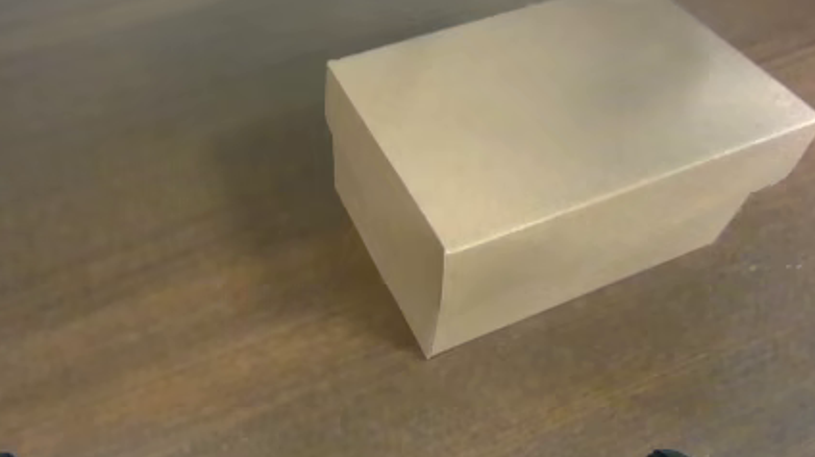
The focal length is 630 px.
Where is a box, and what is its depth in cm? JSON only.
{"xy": [564, 133], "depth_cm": 28.7}
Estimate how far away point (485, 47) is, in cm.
32.5
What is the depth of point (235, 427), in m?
0.319
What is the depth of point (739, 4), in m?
0.512
